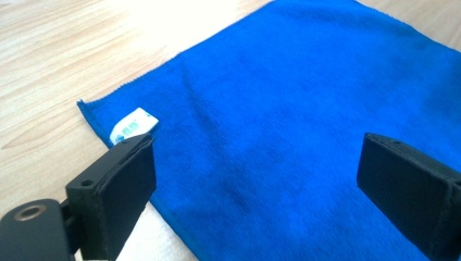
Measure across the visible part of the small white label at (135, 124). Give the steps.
True span ≈ 3.3 cm
Edges: (111, 141), (150, 114)
Span in the image = √((150 − 111)² + (141 − 114)²) = 47 px
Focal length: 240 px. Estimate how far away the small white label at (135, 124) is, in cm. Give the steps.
Distance from the camera = focal length × true span / span in the image = 240 × 3.3 / 47 = 16.9 cm
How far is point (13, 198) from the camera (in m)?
0.148
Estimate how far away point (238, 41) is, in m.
0.226
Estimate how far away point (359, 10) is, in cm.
25.5
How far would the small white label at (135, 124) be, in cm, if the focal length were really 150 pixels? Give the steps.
Distance from the camera = focal length × true span / span in the image = 150 × 3.3 / 47 = 10.5 cm
